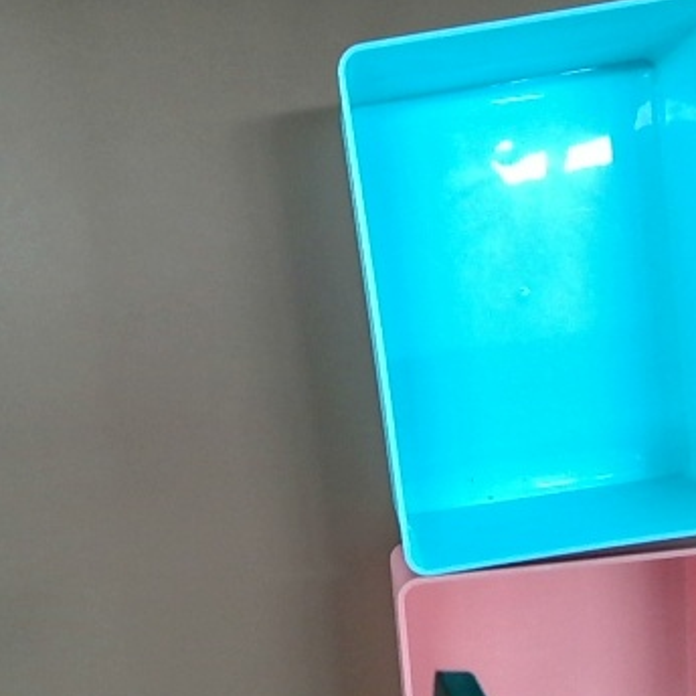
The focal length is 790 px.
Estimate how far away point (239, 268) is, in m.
0.566
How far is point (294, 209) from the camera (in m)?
0.560
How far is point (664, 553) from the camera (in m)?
0.489
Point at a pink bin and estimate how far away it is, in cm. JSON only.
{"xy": [628, 668], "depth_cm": 59.3}
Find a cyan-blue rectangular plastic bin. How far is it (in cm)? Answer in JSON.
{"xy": [561, 168], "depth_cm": 55.6}
